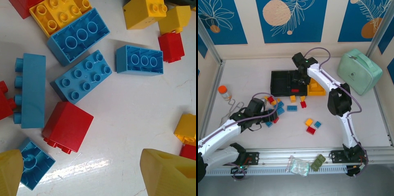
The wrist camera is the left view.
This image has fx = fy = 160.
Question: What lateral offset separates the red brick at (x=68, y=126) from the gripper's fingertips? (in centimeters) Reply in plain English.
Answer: Approximately 1.1cm left.

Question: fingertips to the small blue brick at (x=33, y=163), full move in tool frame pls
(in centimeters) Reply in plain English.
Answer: Roughly 4.4cm left, 4.8cm down and 3.8cm forward.

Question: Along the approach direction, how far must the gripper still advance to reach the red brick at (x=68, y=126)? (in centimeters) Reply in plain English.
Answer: About 5.3cm, forward only.

